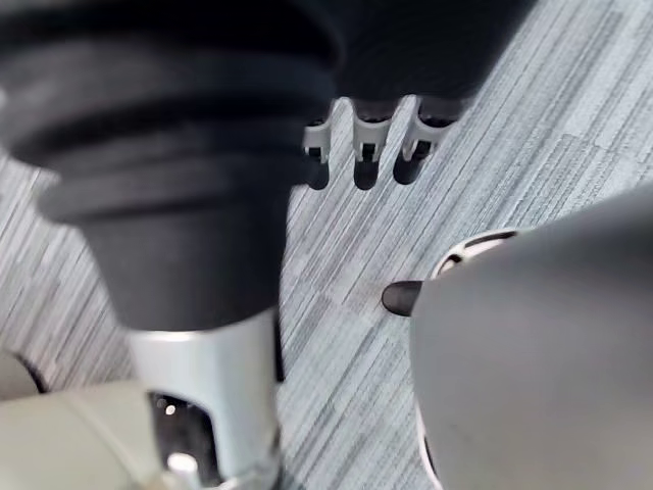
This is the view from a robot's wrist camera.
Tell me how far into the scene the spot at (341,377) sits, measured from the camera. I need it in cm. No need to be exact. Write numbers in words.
sixty-three centimetres
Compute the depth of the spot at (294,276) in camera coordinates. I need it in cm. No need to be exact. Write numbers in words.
seventy centimetres
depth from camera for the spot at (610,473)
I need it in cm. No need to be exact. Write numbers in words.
eight centimetres
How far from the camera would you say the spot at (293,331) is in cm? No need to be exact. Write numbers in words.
sixty-eight centimetres
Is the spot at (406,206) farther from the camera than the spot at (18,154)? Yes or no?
yes
